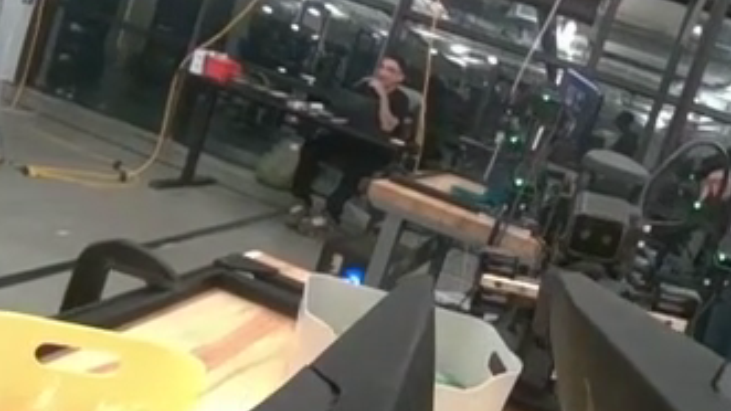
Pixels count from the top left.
Query: Can you measure point (511, 294) to point (230, 372)? Measure in m.
Result: ~0.255 m
Query: From the camera, how far is point (213, 376)? Measure in m.
Result: ~0.633 m
Query: Is distance camera to point (509, 9) smaller than 2.8 m? Write 1 for yes and 0 for no.
Result: 0
